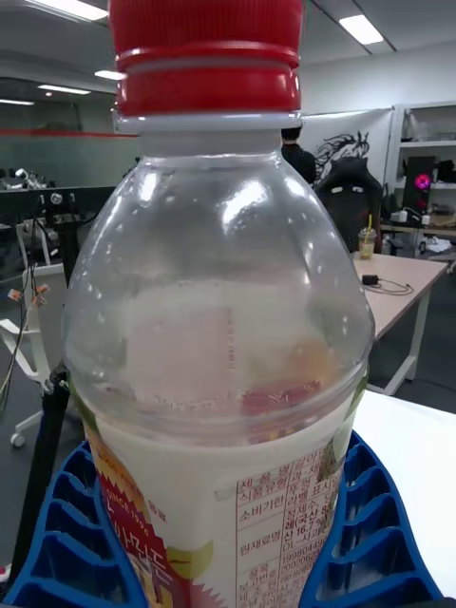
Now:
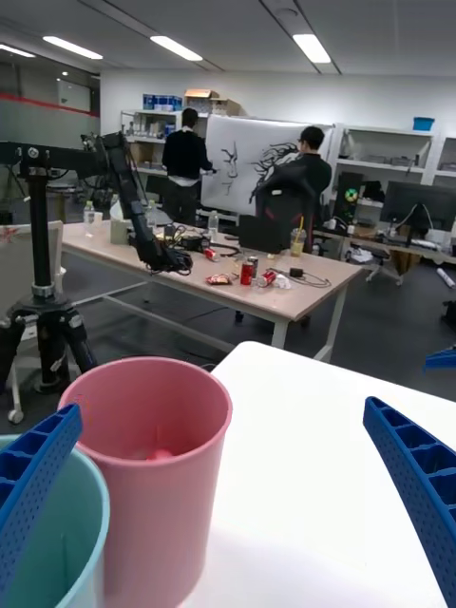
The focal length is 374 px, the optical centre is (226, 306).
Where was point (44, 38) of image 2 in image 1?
[95, 74]
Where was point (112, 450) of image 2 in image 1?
out of view
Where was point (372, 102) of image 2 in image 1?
[436, 74]
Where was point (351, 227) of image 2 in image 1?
[425, 217]
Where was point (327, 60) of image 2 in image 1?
[379, 39]
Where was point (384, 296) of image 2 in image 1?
out of view
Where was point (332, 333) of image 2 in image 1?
[416, 341]
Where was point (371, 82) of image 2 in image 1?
[433, 52]
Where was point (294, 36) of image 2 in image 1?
[341, 21]
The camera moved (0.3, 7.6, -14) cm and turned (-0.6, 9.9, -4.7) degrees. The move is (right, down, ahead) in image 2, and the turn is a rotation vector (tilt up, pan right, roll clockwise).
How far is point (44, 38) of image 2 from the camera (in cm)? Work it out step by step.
In image 1: (95, 74)
Lens distortion: small
Corrected for the turn = (95, 74) rotated by (0.6, -9.9, 4.7) degrees = (38, 37)
Disparity in x = 38 - 44 = -6 px, too small to triangulate
Estimated depth ≈ 604.9 cm
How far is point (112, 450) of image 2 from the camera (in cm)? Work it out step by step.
In image 1: out of view, so can't triangulate
Estimated depth ≈ 43.4 cm
